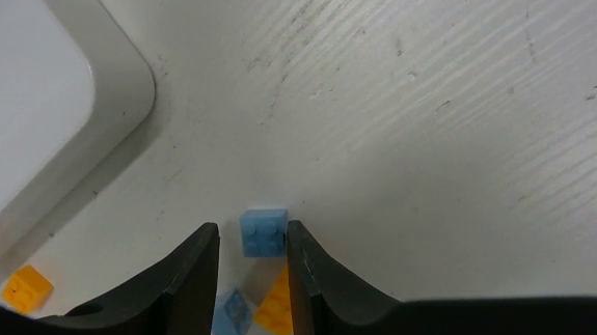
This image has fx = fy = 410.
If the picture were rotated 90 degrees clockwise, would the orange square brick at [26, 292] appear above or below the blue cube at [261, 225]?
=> Above.
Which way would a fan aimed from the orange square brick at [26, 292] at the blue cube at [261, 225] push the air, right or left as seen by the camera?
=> Right.
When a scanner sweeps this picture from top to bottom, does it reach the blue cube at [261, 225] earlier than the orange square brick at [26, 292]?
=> Yes.
